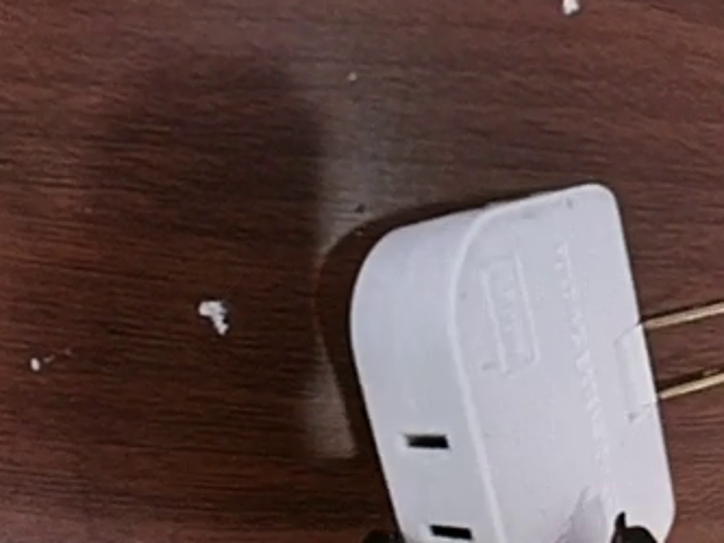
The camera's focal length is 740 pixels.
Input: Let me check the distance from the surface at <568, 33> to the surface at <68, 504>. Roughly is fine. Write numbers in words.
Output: twelve centimetres
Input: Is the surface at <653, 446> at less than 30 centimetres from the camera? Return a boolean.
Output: true
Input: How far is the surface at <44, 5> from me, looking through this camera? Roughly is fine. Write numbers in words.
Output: eleven centimetres
